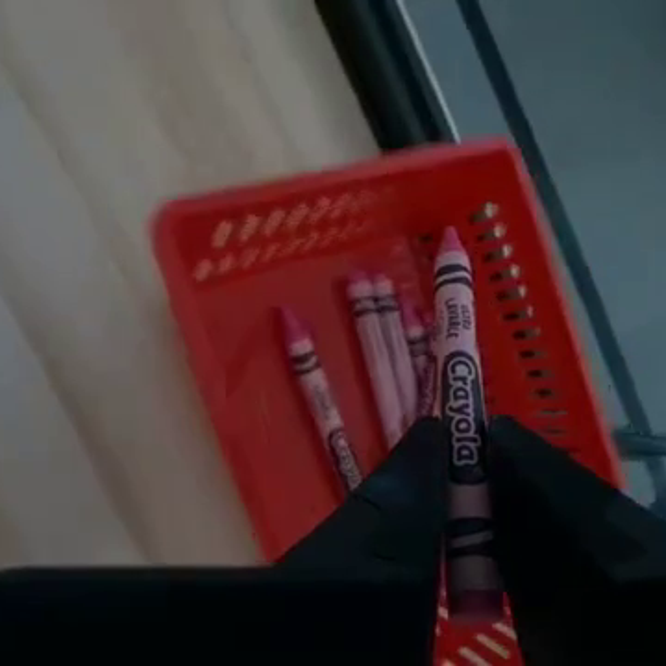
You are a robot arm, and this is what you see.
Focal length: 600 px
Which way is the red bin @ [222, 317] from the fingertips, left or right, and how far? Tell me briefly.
Around 71 mm left.

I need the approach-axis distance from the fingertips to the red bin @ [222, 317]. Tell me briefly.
About 87 mm.

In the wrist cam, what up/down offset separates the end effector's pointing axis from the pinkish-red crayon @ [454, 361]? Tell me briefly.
Nudge it 13 mm up.

